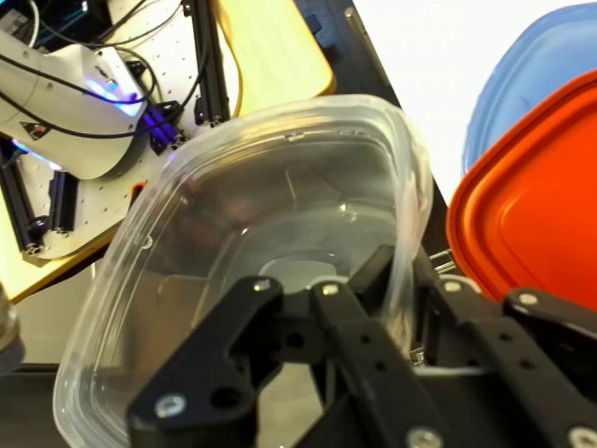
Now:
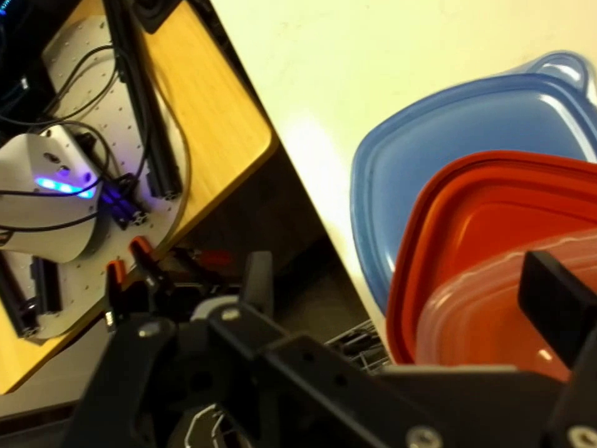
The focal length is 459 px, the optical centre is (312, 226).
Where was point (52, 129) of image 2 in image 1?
[104, 51]
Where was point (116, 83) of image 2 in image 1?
[178, 17]
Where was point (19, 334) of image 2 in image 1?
[21, 249]
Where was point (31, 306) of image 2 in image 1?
[40, 223]
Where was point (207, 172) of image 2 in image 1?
[257, 107]
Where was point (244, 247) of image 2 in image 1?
hidden
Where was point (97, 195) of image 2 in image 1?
[139, 114]
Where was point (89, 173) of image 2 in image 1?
[135, 93]
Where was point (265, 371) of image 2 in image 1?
on the gripper
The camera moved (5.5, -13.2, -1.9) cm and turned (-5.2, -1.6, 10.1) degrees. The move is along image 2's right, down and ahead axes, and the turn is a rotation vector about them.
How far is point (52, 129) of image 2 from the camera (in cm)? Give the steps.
In image 1: (104, 51)
Lens distortion: small
Without the rotation = (104, 51) rotated by (5.2, 1.6, -10.1) degrees = (80, 44)
Shift in y = 44 - 129 = -85 px
Pixels from centre = 44 - 226 = -182 px
Depth = (focal length * move down - pixels from centre * move ahead) / shift = (459 * (-13.2) - (-182) * (-1.9)) / (-85) = (-6058.8 - 345.8) / (-85) = -6404.6 / (-85) = 75.3 cm
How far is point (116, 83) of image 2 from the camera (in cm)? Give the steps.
In image 1: (178, 17)
Lens distortion: small
Without the rotation = (178, 17) rotated by (5.2, 1.6, -10.1) degrees = (147, -6)
Shift in y = -6 - 83 = -89 px
Pixels from centre = -6 - 226 = -232 px
Depth = (focal length * move down - pixels from centre * move ahead) / shift = (459 * (-13.2) - (-232) * (-1.9)) / (-89) = (-6058.8 - 440.8) / (-89) = -6499.6 / (-89) = 73.0 cm
